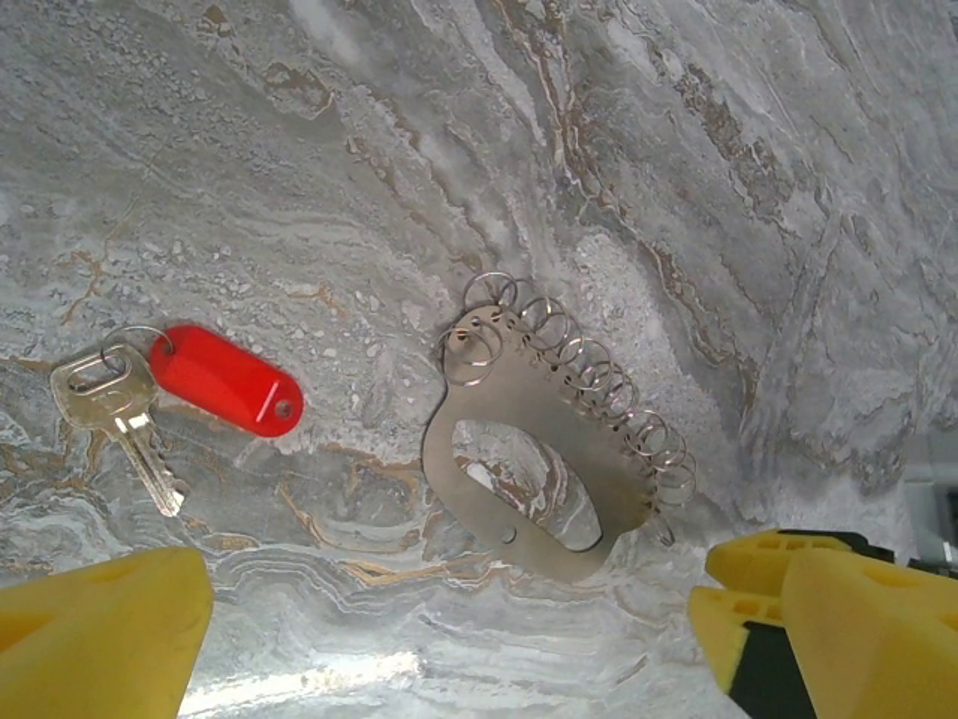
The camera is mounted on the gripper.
**Question:** Find the displacement vector from the gripper fingertips to the key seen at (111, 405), in cm, with components along the camera axes, x right, y down, z forward.
**Answer:** (-10.8, -2.2, 7.3)

**Question:** Could you estimate the x, y, z coordinates of the red tag relative to the camera? I'd like them in cm, and the axes are x right, y down, z forward.
**Answer:** (-8.4, 0.3, 17.7)

